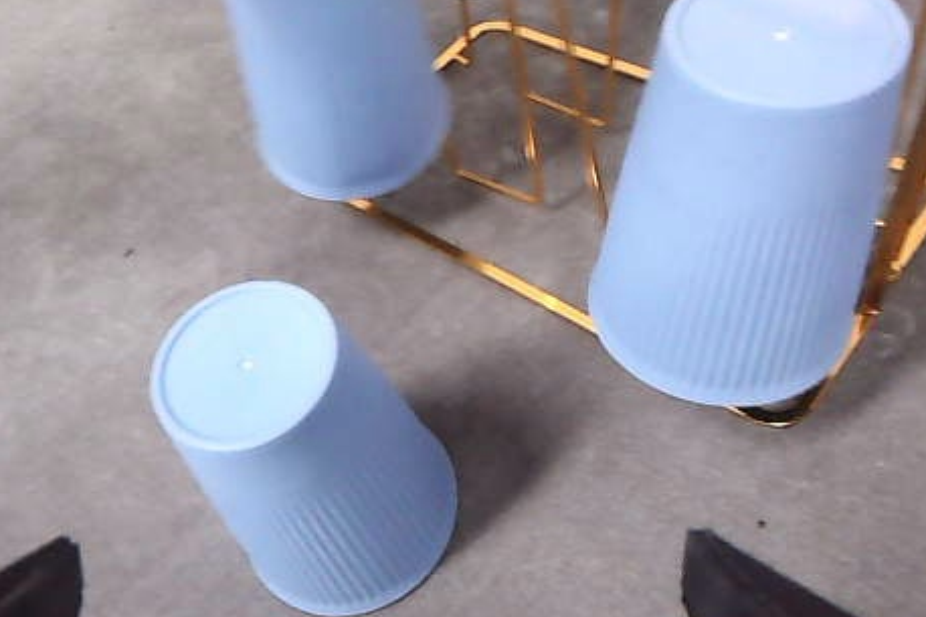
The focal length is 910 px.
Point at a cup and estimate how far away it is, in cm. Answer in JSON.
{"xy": [302, 446], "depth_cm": 24.6}
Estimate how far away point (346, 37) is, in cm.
30.7
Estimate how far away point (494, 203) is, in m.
0.402
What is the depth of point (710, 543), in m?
0.116
